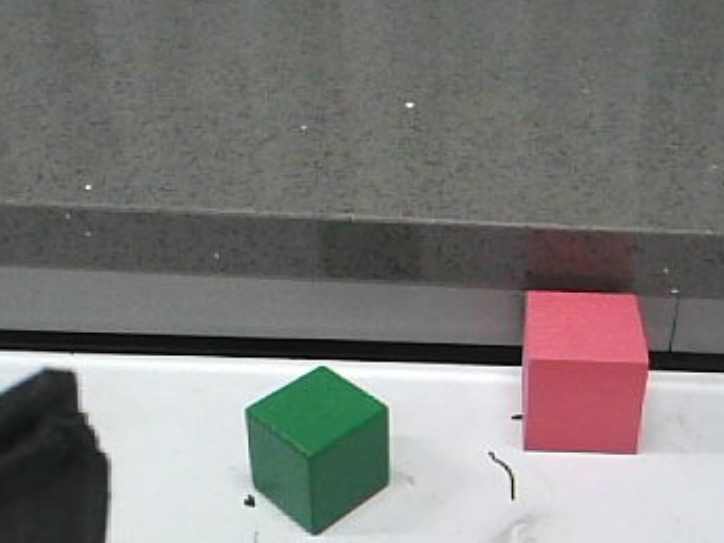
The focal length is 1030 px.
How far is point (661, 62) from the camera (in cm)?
76.7
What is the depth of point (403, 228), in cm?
55.0
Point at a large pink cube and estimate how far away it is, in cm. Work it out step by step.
Location: (586, 348)
Opposite edges: (581, 452), (588, 294)
Size in pixels = √((588 − 581)² + (452 − 294)²) = 158 px
Physical size ≈ 8.2 cm
Depth = focal length × physical size ÷ size in pixels = 1030 × 8.2 ÷ 158 = 53.5 cm
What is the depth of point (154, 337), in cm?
60.1
